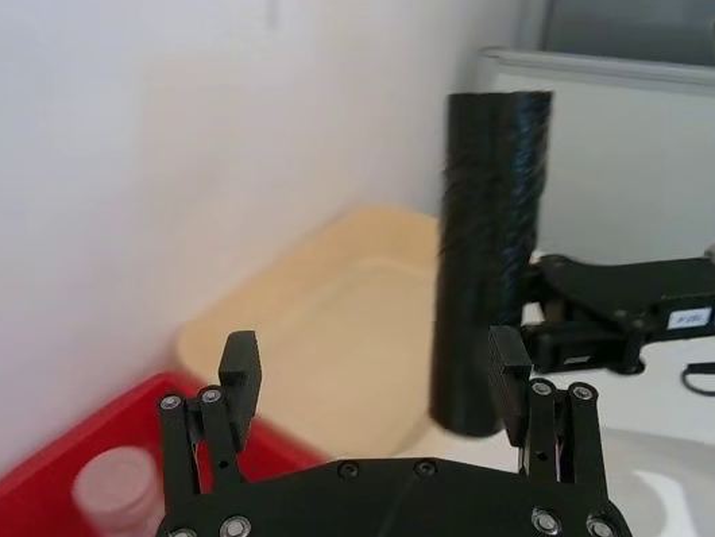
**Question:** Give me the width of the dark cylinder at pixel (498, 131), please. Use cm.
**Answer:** approximately 4 cm

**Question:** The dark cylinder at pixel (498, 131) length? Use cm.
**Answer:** approximately 17 cm

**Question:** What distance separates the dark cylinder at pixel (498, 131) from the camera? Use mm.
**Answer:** approximately 227 mm

